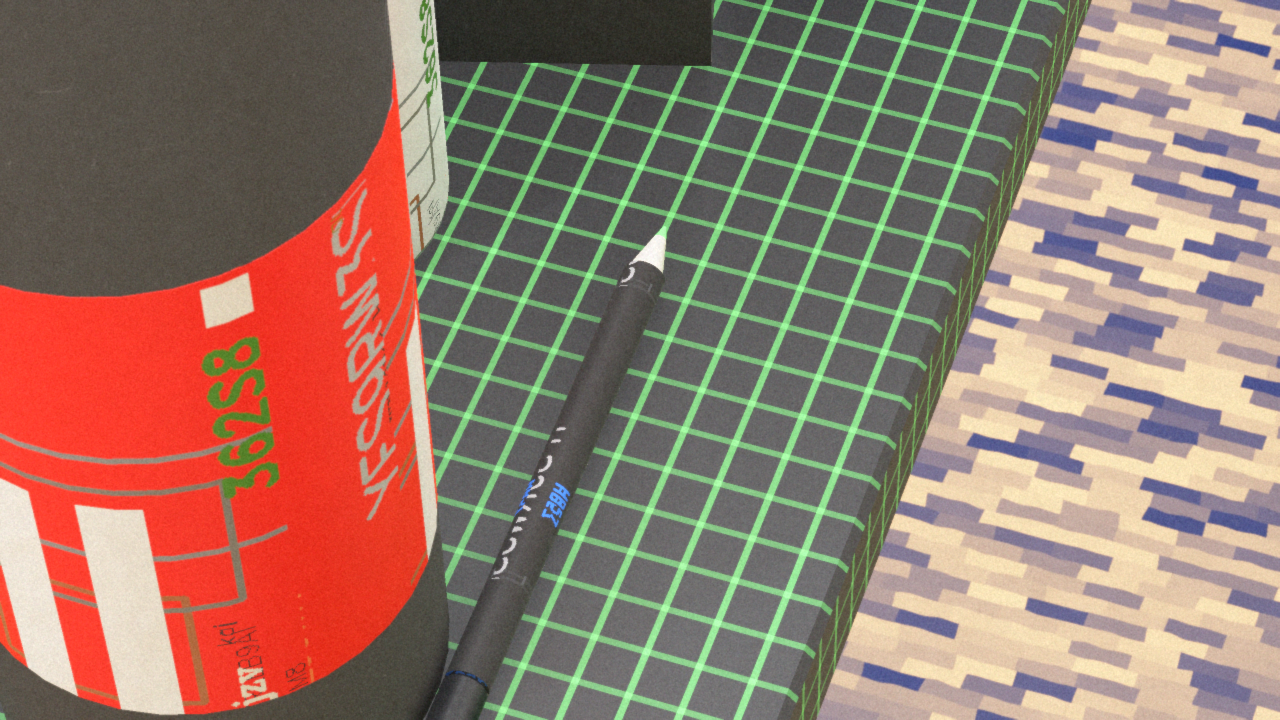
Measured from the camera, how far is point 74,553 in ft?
2.028

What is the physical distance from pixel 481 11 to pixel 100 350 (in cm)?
23.9

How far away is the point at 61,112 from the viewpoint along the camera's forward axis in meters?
0.531

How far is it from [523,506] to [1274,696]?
1.158 metres

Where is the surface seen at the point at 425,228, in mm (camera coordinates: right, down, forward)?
(-45, -27, 764)

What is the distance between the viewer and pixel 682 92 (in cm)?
80.0

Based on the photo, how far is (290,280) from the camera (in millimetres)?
576

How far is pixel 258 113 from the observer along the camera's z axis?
545 millimetres

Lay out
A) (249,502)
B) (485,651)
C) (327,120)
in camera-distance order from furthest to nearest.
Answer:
(485,651) → (249,502) → (327,120)

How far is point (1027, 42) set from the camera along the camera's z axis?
80.8cm

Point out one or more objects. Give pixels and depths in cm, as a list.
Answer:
- pen (551, 489): 72.1 cm

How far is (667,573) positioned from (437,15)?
148 mm

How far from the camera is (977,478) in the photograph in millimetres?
1908

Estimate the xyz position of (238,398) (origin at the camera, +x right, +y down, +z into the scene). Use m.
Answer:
(-0.064, 0.006, 0.589)

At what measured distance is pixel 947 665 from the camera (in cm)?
183.5

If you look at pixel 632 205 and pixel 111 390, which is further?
pixel 632 205

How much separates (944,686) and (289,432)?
1.251 meters

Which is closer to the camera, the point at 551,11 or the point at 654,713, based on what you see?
the point at 654,713
